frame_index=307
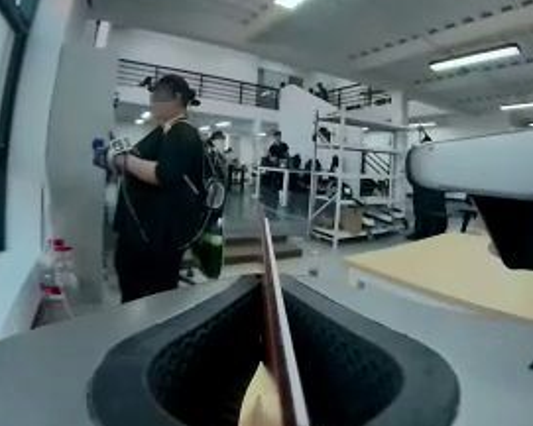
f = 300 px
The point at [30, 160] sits 5.3 feet from the camera.
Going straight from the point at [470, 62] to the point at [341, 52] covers 5.9 feet.
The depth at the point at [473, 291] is 2.8 feet.
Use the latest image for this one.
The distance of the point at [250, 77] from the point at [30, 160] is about 15.1 feet.
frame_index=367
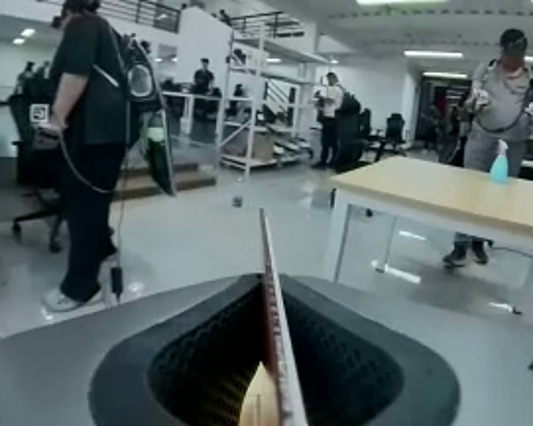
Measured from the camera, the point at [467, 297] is 5.6 feet away.
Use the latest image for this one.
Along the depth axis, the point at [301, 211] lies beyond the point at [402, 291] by 3.6 feet.
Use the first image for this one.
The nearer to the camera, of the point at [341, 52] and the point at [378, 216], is the point at [341, 52].
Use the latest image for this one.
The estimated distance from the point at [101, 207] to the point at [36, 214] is 2.9 feet.
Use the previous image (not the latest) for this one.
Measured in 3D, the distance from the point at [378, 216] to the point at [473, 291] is 13.1 feet.
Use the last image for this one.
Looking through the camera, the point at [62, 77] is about 3.2 feet away.
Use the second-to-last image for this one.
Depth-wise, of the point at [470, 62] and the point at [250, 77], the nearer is the point at [470, 62].
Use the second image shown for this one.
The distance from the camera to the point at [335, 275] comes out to 3.6 feet.
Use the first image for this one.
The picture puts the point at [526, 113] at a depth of 14.3 feet.
